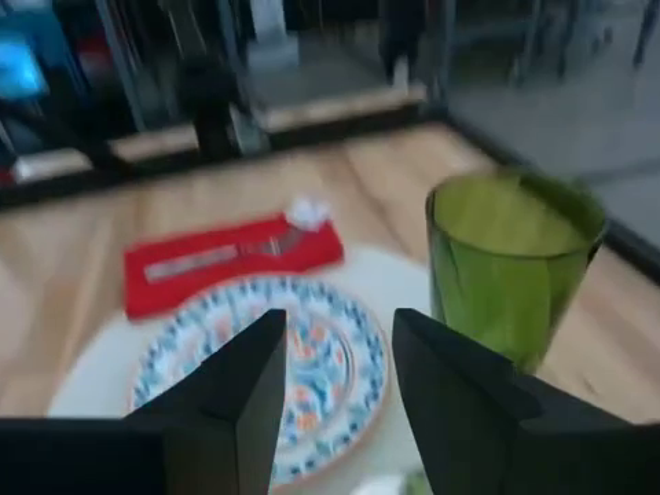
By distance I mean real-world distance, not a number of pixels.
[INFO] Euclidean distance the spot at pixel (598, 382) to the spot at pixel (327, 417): 0.199 metres
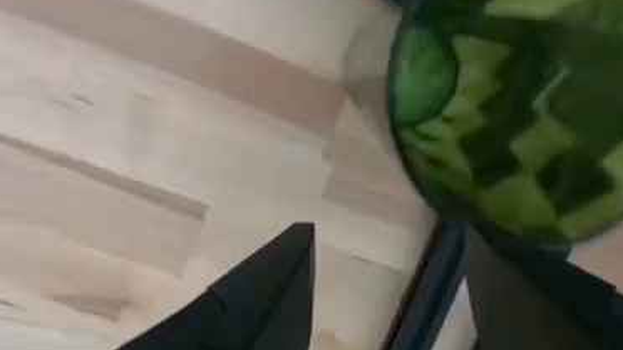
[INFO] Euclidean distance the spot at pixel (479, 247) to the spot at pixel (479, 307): 0.011 metres
